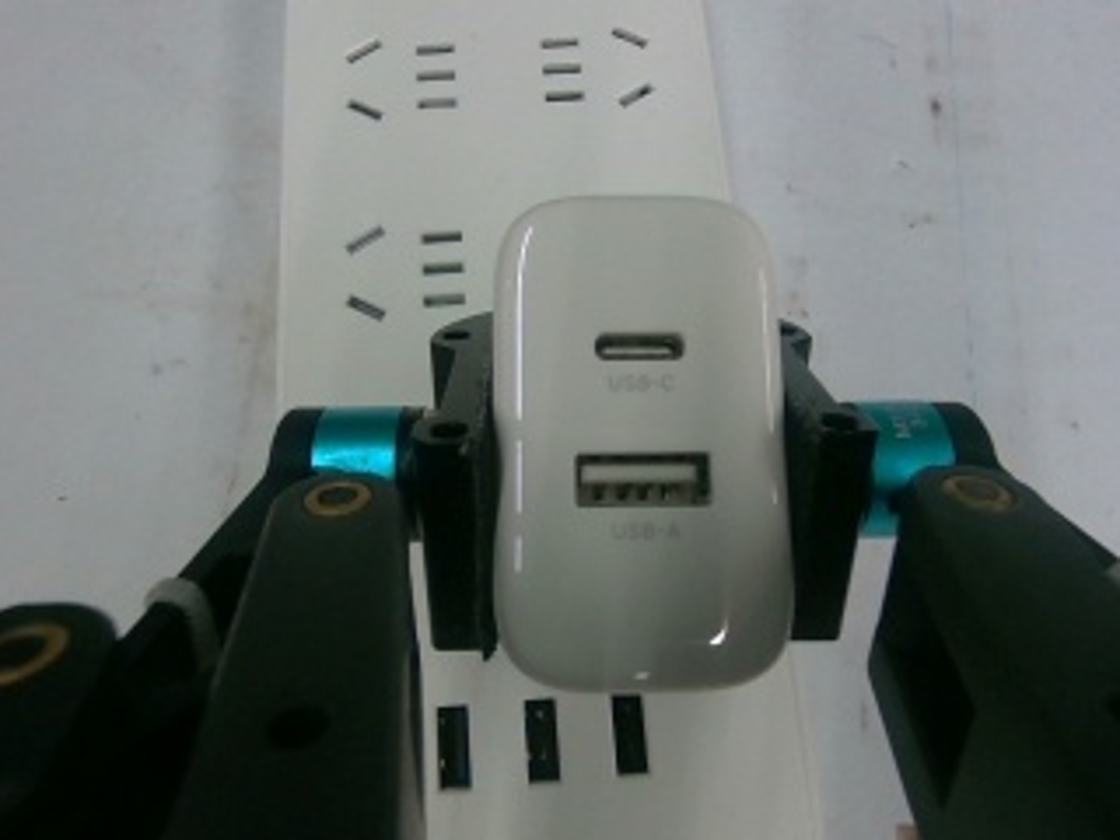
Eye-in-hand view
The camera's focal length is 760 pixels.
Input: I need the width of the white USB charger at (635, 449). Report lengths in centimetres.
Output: 3.2
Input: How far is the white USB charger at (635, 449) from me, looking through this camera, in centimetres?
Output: 8.8
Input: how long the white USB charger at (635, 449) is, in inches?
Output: 2.3
